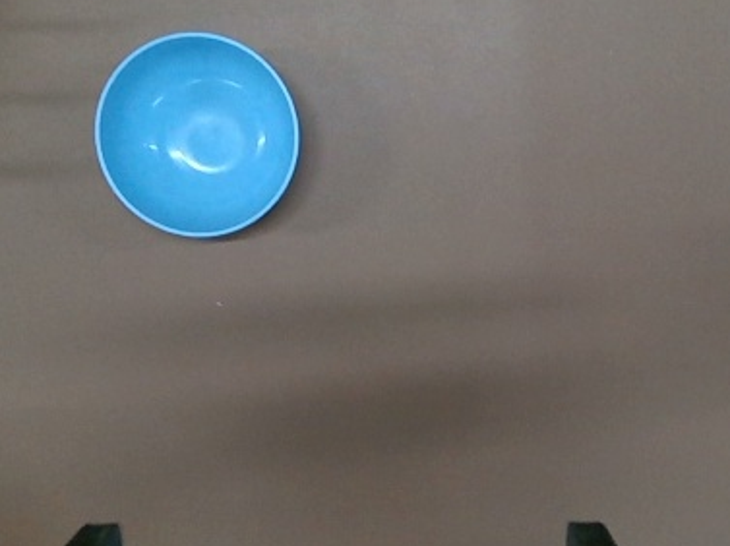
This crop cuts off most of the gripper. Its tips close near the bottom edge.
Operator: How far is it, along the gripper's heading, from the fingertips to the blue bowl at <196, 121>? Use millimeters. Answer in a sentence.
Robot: Along where the gripper points, the separation between its tips and the blue bowl at <196, 121> is 378 mm.
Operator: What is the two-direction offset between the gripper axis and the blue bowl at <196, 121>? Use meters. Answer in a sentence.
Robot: The in-plane displacement from the gripper axis to the blue bowl at <196, 121> amounts to 0.130 m left and 0.125 m up.
